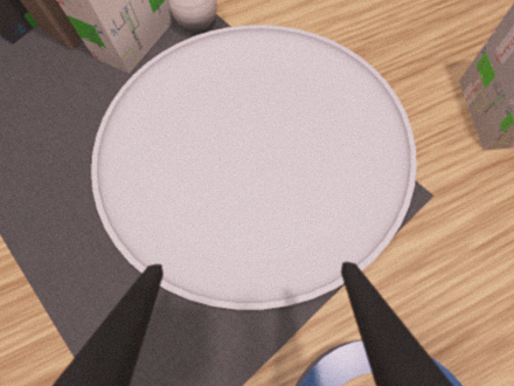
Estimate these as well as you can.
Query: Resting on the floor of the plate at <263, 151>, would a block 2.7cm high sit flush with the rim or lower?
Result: Nope.
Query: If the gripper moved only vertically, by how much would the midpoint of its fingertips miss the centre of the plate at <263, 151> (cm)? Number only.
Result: 11.4
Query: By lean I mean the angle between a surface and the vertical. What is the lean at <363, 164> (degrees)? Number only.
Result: 85
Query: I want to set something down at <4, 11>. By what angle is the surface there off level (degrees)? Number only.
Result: 90
